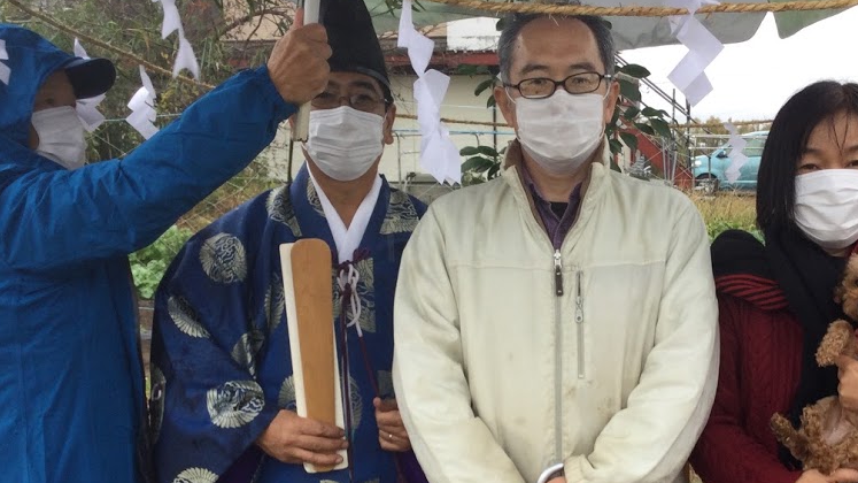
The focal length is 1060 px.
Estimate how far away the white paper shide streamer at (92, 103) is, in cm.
234.0
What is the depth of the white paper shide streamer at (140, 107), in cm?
275.0
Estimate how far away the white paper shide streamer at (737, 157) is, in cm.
306.2
